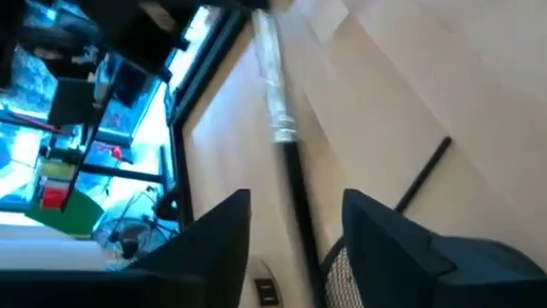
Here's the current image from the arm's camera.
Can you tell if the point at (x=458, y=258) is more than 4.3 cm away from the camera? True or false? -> true
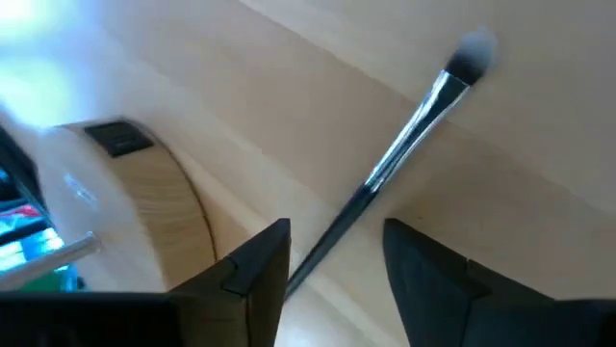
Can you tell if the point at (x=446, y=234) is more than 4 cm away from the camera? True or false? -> true
